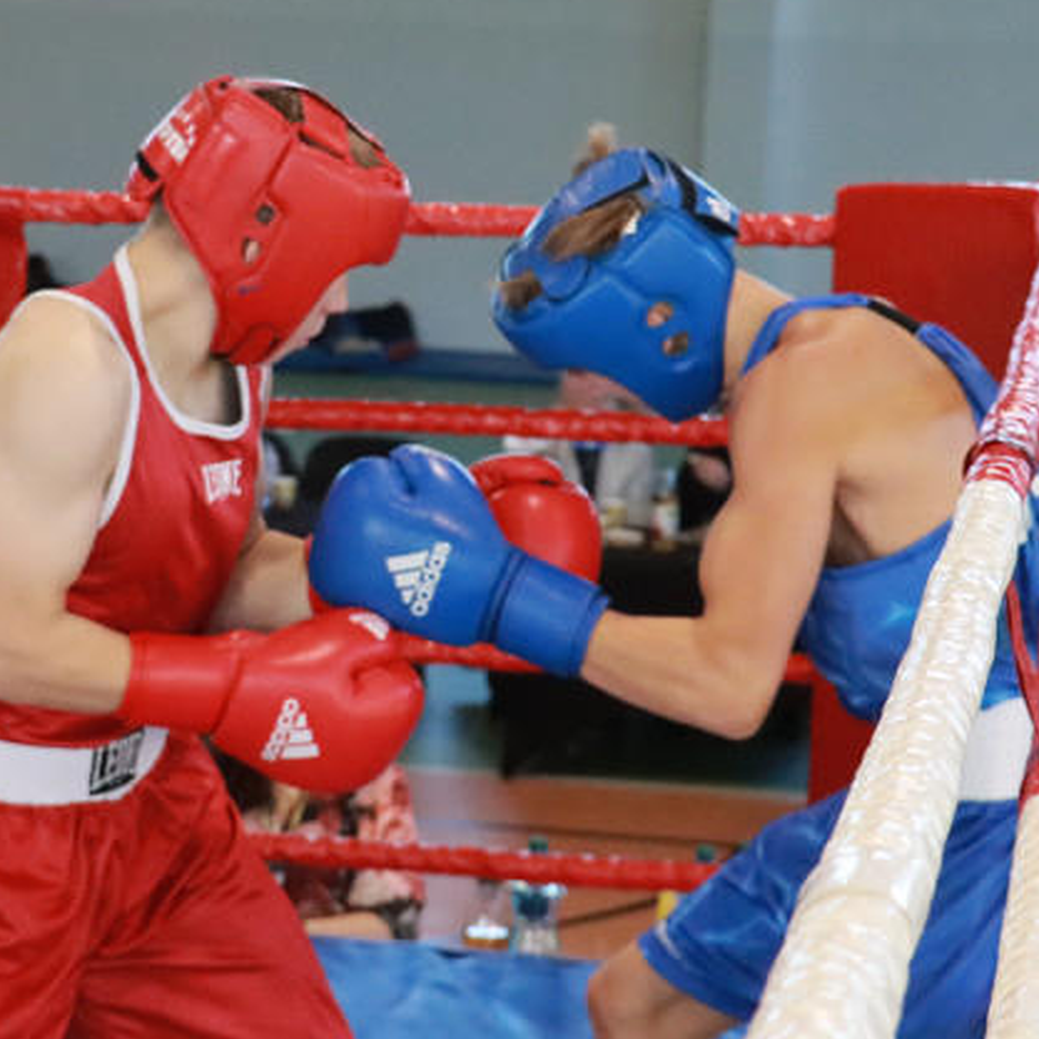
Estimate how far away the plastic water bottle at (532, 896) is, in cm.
401.6
